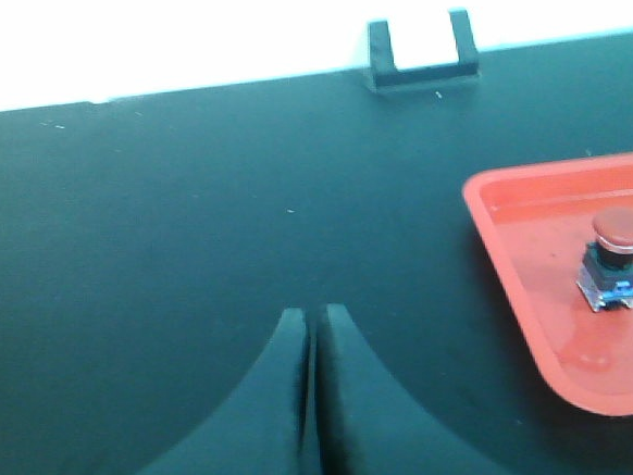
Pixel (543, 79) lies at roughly seventy-two centimetres from the camera.
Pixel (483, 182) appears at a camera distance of fifty-one centimetres.
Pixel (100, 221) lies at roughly sixty centimetres from the camera.
